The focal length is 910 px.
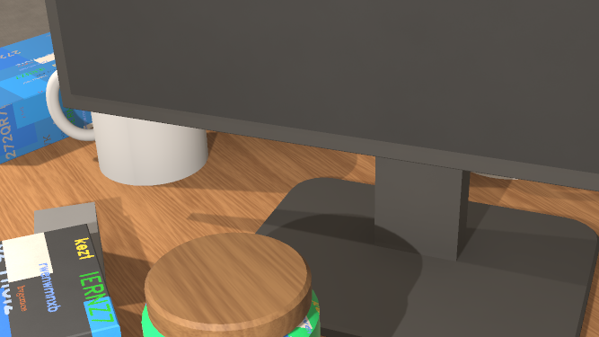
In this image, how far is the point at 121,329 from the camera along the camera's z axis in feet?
1.805

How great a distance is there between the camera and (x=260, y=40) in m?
0.556

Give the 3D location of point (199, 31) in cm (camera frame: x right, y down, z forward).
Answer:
(-6.2, -8.5, 56.9)

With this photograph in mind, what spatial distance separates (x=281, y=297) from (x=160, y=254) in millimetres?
247

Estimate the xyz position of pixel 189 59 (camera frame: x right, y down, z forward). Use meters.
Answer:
(-0.070, -0.069, 0.582)

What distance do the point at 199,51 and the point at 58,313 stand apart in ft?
0.633

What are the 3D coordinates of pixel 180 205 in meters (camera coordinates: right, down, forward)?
(-0.089, 0.027, 0.679)

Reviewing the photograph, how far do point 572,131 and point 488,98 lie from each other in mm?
49

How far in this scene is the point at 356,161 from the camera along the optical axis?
2.400 feet

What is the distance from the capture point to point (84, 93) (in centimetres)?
62.8

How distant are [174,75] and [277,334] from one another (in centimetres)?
25.5

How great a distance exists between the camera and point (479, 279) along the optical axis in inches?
22.36

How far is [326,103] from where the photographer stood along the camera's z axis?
1.831 ft

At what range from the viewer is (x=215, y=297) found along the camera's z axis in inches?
15.40

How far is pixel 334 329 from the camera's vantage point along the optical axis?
0.531 m

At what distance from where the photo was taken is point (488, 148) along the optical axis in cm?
53.0

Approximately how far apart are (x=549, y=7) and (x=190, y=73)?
22.7 cm
